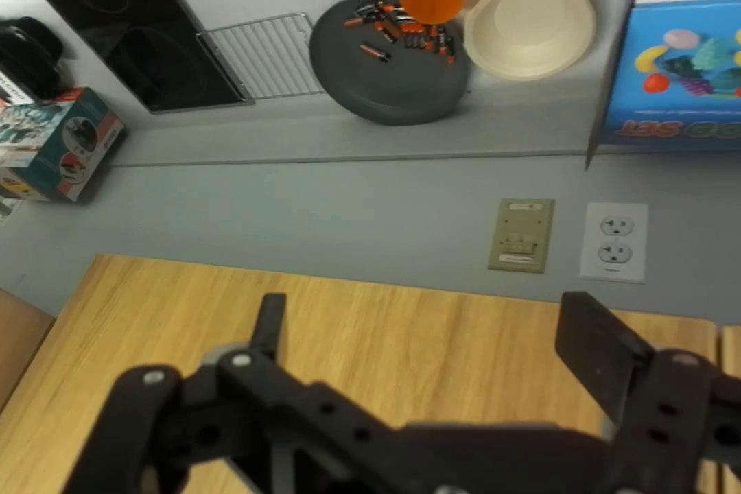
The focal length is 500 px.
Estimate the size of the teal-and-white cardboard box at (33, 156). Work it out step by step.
True size ~ 33.5 cm
Edges: (6, 196), (81, 88)
Size in the image = sqrt((81 - 6)**2 + (196 - 88)**2) = 131 px
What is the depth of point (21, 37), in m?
1.054
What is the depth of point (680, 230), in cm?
60.2
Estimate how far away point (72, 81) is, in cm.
118.6
